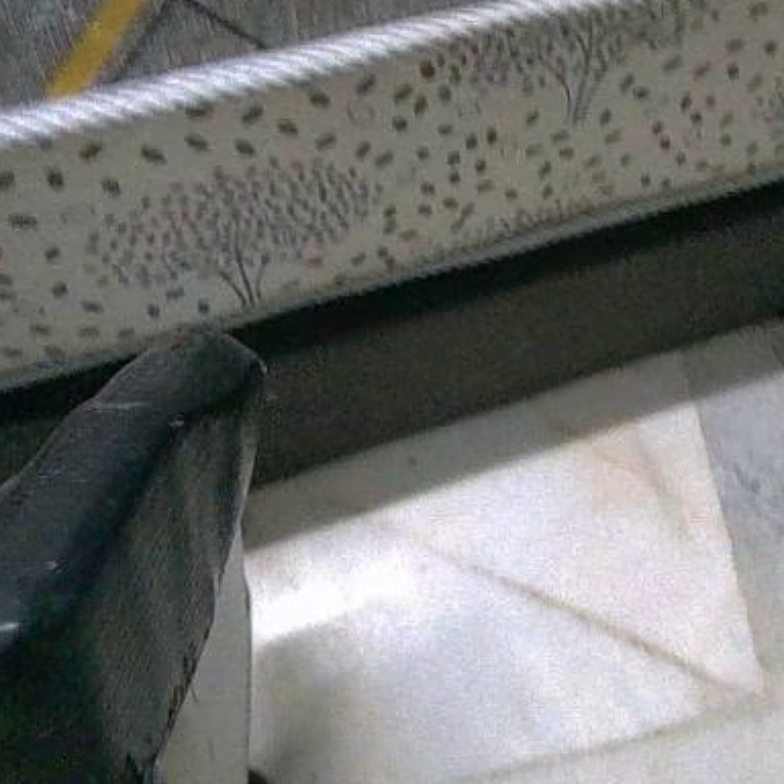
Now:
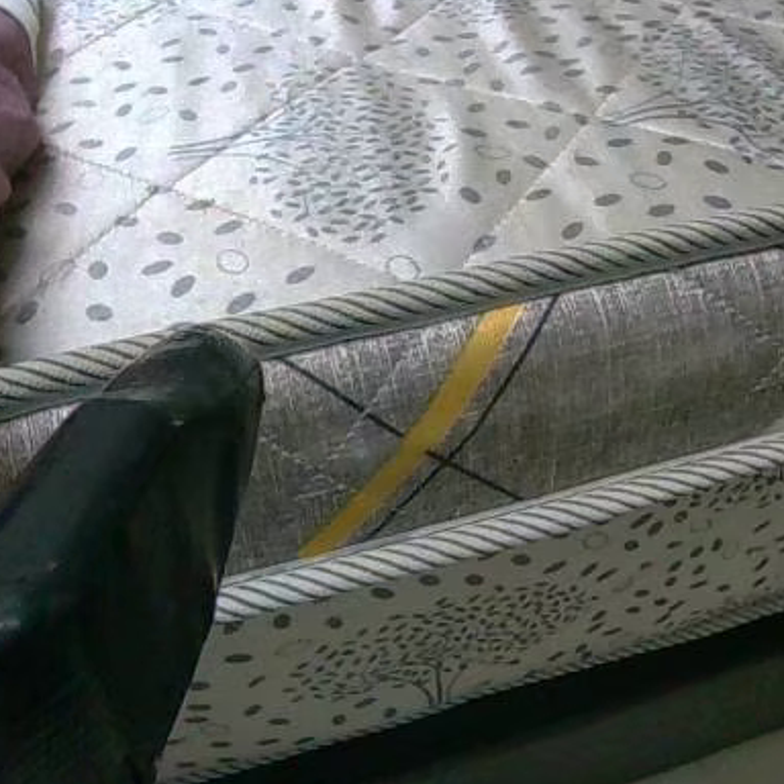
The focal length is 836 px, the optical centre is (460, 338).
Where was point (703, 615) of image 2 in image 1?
[499, 228]
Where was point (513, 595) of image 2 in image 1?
[291, 172]
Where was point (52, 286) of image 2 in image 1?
out of view
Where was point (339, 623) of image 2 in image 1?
[118, 188]
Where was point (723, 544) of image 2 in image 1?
[498, 136]
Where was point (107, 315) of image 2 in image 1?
out of view
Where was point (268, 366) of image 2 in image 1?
out of view
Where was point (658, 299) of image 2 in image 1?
out of view
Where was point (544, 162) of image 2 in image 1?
out of view
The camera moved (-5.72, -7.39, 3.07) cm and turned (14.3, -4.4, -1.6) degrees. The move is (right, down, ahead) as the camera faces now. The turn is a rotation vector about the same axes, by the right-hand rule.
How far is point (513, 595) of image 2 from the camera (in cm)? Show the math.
Match in image 1: (291, 172)
Lens distortion: small
Corrected for the turn = (291, 172) rotated by (-14.3, 4.4, 1.6) degrees = (361, 380)
Parallax in y = 380 − 595 = -215 px
Pixels from centre = 380 − 338 = 42 px
Depth = (focal length × move down − pixels from centre × move ahead) ÷ parallax = (836 × (-7.39) − 42 × 3.07) ÷ (-215) = (-6178.04 − 128.94) ÷ (-215) = -6306.98 ÷ (-215) = 29.3 cm
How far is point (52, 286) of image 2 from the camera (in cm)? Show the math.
Match in image 1: out of view, so can't triangulate
Estimated depth ≈ 23.3 cm
